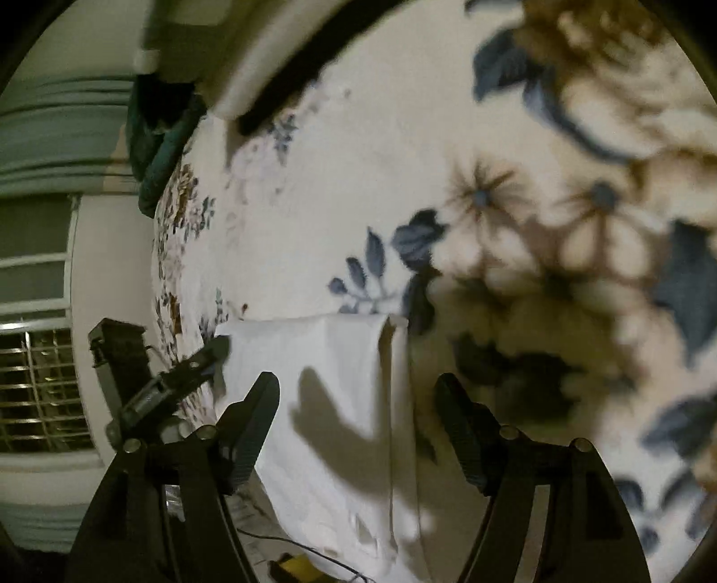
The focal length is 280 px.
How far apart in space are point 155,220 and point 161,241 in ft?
1.189

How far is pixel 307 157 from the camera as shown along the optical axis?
0.197m

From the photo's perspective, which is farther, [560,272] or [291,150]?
[291,150]

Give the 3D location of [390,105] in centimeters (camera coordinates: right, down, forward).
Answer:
(2.0, -12.6, 14.0)

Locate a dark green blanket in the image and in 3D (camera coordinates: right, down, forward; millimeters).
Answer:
(157, 144), at (-660, -532, 608)

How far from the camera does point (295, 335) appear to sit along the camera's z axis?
19.4 cm

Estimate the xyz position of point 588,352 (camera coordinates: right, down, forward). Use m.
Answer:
(0.093, 0.019, 0.082)

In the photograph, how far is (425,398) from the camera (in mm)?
138

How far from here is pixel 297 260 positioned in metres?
0.208

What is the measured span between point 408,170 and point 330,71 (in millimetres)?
145

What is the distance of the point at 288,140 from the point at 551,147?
0.215 metres

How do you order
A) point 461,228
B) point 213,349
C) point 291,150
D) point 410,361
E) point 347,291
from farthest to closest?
point 213,349 > point 291,150 > point 347,291 > point 410,361 > point 461,228

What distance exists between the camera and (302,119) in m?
0.202

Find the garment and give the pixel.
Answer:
(341, 386)

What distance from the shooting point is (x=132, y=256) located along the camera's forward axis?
42.25 inches

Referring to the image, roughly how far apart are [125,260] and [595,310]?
1.645 metres

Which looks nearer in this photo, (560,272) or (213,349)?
(560,272)

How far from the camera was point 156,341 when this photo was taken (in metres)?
0.984

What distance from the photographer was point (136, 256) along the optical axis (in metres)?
1.087
